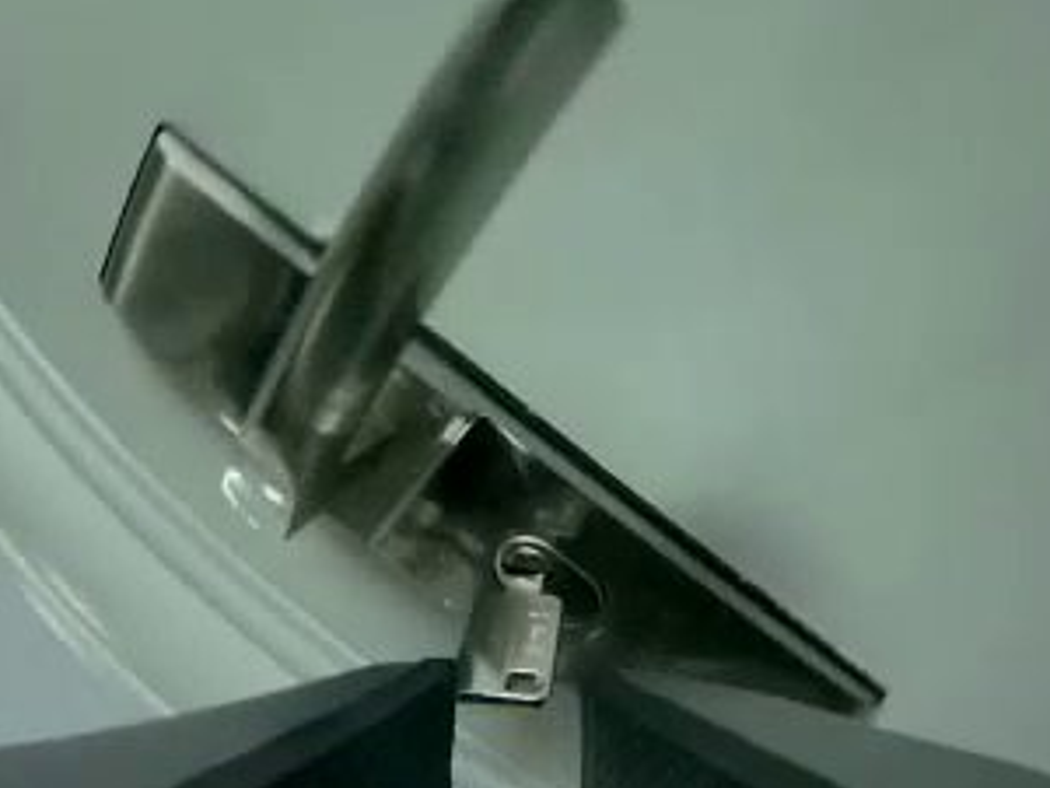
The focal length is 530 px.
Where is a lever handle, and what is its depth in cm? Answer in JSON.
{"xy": [421, 187], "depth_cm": 7.5}
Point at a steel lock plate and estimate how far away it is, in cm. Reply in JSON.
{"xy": [642, 544], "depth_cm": 14.8}
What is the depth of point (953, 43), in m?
0.100
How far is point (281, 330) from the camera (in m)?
0.148
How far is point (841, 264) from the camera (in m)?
0.125
